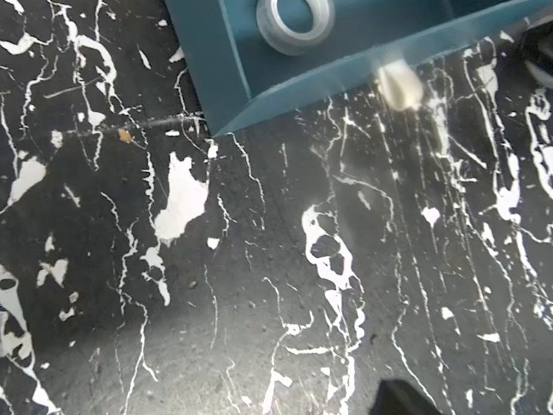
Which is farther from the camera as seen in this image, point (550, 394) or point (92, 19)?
point (550, 394)

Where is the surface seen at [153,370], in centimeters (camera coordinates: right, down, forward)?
(-5.7, 7.0, 18.3)

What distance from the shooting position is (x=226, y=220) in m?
0.205

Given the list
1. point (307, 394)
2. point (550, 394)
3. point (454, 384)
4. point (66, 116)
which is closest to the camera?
point (66, 116)

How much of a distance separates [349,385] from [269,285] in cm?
6.2

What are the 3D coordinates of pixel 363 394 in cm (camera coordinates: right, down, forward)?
(4.1, 8.8, 22.6)

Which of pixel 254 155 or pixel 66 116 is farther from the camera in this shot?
pixel 254 155

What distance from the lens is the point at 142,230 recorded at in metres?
0.186

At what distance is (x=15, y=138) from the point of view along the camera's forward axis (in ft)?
0.542

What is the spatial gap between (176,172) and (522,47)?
0.813ft

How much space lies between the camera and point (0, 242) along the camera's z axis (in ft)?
0.523

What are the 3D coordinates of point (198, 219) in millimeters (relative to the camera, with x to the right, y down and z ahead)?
(-40, 5, 199)

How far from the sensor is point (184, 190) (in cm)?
19.7

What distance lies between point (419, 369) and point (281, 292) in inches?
3.40

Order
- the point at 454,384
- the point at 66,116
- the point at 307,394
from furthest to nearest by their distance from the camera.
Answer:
1. the point at 454,384
2. the point at 307,394
3. the point at 66,116

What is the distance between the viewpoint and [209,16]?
159mm

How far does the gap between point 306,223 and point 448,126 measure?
0.371ft

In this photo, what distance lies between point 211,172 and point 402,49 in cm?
10.0

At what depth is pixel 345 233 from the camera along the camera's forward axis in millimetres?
232

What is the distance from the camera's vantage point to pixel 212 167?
204 mm

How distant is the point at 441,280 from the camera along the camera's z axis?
254 mm

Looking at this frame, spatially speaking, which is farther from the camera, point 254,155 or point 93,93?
point 254,155

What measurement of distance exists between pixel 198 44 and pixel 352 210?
118 mm
